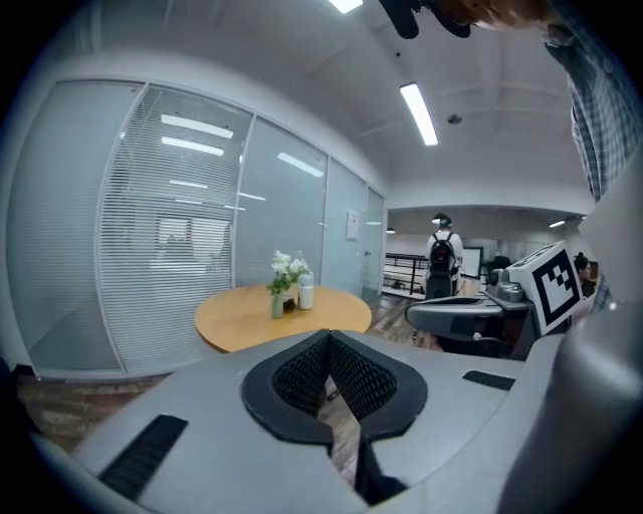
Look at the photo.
| the flowers seen at [285, 266] depth | 0.63 m |
| spatial distance the vase seen at [277, 305] to the flowers seen at [285, 266] | 0.19 m |
| depth reading for the spot at pixel [327, 162] | 1.89 m |
| the spot at pixel [236, 330] distance from lens | 0.52 m |
